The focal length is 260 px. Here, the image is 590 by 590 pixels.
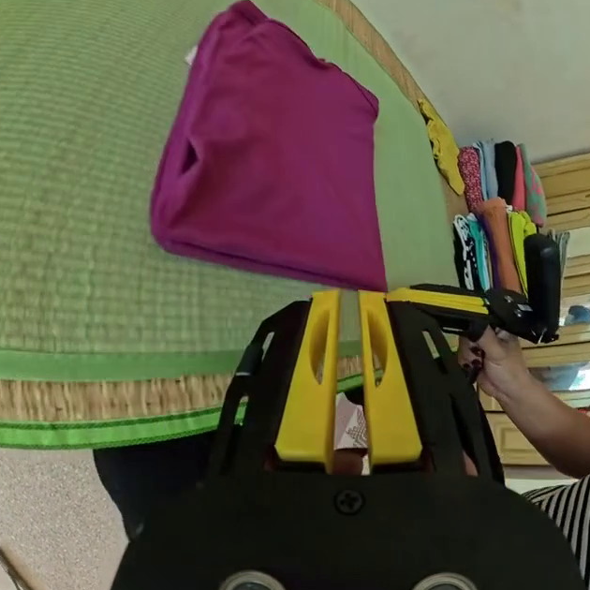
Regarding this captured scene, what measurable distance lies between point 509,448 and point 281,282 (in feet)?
6.02

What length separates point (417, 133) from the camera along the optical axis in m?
0.65

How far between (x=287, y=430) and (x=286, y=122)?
11.80 inches

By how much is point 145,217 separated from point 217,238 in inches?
2.23

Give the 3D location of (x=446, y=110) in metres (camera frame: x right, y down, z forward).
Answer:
(0.670, -0.903, 0.943)

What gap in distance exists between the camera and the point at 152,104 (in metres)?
0.18

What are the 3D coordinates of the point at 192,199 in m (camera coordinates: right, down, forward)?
(-0.078, -0.069, 0.186)

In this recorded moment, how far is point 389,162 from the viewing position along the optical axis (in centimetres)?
45.8

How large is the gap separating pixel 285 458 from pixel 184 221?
17.1 cm

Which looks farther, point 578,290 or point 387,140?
point 578,290

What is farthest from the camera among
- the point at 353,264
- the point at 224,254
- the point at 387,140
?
the point at 387,140

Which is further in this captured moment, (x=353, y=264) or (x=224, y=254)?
(x=353, y=264)

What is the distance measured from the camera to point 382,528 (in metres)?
0.04

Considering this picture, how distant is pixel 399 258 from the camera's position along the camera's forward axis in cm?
42.2

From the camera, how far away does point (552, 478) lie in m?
0.82

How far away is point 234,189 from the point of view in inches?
8.39

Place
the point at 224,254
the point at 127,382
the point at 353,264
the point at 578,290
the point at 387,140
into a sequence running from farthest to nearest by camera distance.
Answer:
the point at 578,290
the point at 387,140
the point at 353,264
the point at 224,254
the point at 127,382

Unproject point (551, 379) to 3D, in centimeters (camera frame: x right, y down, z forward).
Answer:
(142.7, 48.6, 98.1)

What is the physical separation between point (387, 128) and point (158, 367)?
23.19 inches

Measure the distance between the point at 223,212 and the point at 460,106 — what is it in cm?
135.1

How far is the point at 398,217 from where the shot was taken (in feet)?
1.46

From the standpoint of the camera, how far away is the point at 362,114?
368 mm
